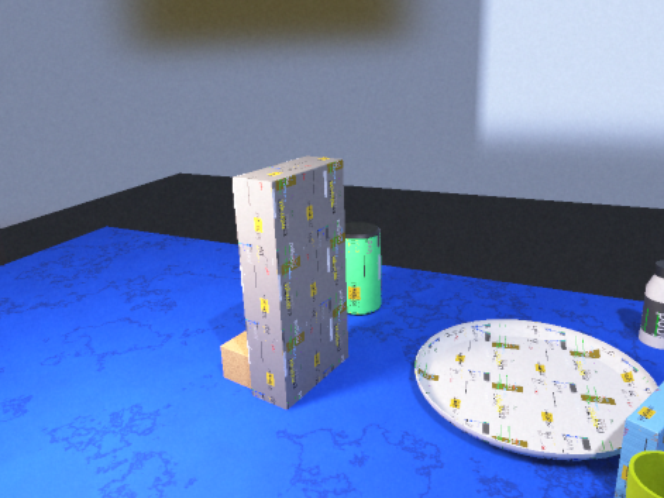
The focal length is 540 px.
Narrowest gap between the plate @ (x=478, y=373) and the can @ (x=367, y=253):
119 millimetres
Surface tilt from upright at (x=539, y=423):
90 deg
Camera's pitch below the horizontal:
20 deg
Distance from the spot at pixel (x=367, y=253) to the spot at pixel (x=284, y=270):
229 millimetres
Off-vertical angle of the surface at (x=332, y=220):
0 deg
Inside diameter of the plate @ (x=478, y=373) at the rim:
243 millimetres
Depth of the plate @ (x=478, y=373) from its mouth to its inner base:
16 millimetres
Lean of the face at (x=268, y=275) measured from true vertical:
0 deg
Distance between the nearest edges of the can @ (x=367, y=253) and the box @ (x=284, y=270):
92 millimetres
